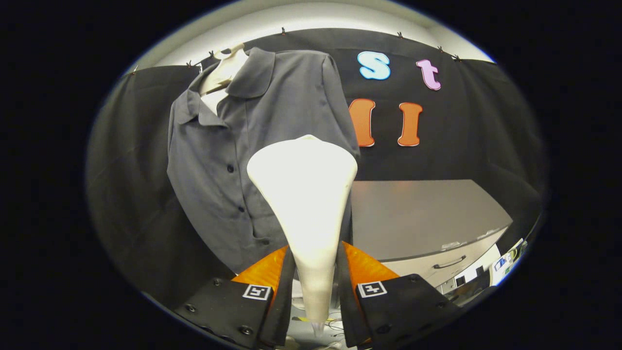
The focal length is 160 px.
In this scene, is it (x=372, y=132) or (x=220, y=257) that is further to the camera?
(x=372, y=132)

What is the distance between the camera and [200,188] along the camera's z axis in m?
0.29

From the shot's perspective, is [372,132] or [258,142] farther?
[372,132]

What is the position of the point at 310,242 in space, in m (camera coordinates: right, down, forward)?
(-0.003, 0.056, 0.120)

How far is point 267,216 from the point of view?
12.27 inches

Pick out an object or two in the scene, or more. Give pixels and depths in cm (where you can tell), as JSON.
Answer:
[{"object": "grey desk", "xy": [418, 218], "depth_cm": 30.9}, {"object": "steamer", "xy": [306, 204], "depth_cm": 12.6}, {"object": "black cloth", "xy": [461, 141]}, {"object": "grey shirt", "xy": [233, 160], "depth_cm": 26.5}]

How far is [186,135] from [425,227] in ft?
1.90

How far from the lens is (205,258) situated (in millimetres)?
373

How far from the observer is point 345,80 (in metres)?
0.71

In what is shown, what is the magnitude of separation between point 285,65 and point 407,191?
469 millimetres

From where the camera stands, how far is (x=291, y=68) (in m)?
0.20

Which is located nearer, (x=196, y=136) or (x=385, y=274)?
(x=385, y=274)

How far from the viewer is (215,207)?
0.31 m

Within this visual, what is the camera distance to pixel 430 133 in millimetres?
817

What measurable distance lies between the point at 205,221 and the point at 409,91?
1.20 m

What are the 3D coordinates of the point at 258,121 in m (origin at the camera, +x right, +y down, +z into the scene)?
(-0.095, -0.117, 0.240)

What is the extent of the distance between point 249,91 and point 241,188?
0.21m

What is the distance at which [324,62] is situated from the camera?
0.650 ft
